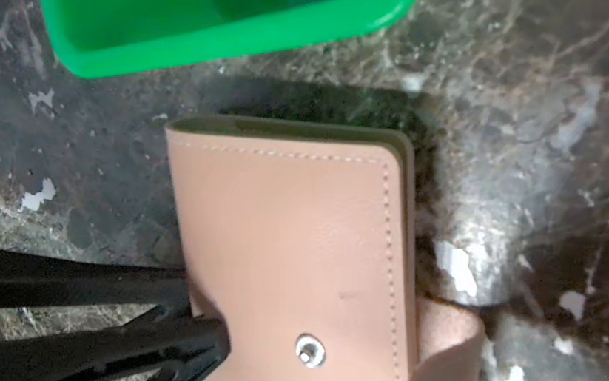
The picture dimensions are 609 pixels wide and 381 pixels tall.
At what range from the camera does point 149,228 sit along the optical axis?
19.7 centimetres

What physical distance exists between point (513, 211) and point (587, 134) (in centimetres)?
2.3

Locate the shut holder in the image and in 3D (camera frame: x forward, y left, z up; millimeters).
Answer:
[303, 251], at (126, -1, -14)

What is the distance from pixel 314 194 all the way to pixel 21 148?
6.75 inches

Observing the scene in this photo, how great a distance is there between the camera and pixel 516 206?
10.5cm

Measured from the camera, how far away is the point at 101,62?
11.6 centimetres

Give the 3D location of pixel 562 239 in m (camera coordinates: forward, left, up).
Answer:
(0.101, -0.056, -0.010)

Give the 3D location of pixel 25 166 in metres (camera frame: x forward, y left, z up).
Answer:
(0.243, 0.117, 0.011)

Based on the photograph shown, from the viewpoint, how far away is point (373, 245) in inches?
4.44

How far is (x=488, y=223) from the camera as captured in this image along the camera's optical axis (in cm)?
11.1

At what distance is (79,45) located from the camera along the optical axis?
12.2 centimetres

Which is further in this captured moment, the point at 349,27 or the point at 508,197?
the point at 508,197

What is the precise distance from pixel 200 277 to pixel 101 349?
1.16 inches

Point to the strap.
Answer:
(451, 344)

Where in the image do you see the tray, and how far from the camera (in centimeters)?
(232, 36), 9.0 centimeters

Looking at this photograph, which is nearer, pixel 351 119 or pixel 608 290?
pixel 608 290

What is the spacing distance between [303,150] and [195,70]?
0.06m

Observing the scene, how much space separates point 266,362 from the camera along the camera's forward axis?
0.482ft

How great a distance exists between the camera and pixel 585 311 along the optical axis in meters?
0.10
